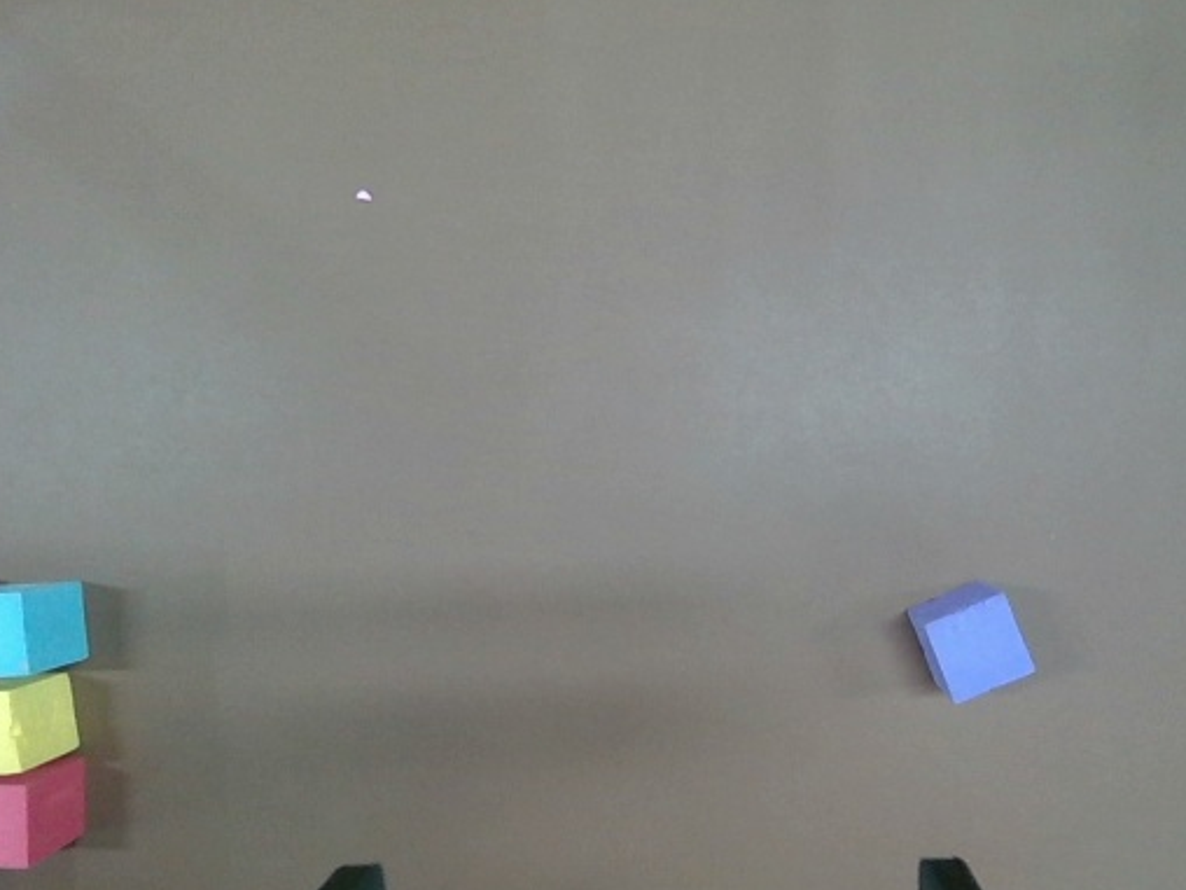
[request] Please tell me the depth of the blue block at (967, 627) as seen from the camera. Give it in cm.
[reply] 60.1
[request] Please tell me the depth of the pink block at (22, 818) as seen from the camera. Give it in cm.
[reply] 61.9
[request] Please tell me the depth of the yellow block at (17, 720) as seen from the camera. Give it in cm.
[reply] 61.5
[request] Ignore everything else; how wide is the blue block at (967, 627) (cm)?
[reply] 6.3
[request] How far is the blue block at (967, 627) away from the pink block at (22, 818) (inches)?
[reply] 26.0
